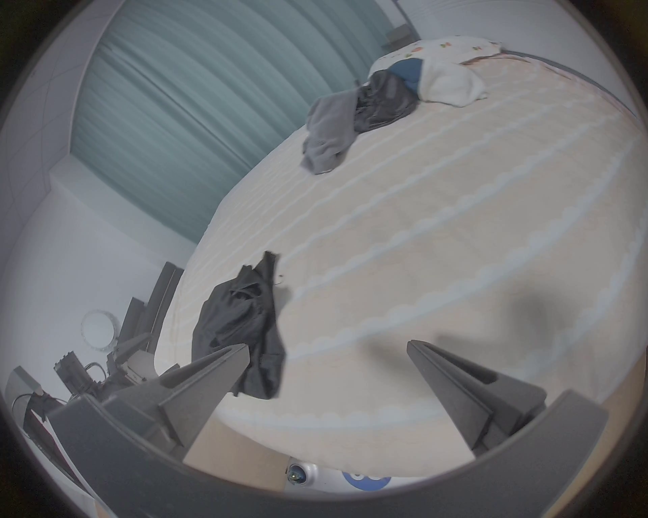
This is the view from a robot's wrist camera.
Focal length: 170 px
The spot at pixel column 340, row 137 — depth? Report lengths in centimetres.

34.8 cm

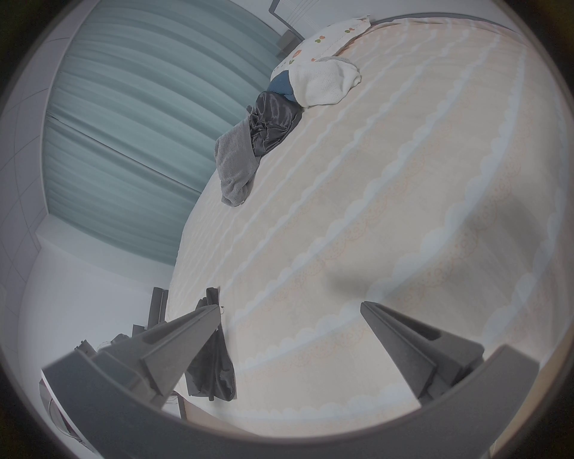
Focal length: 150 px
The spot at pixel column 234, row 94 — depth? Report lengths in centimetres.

101.4 cm

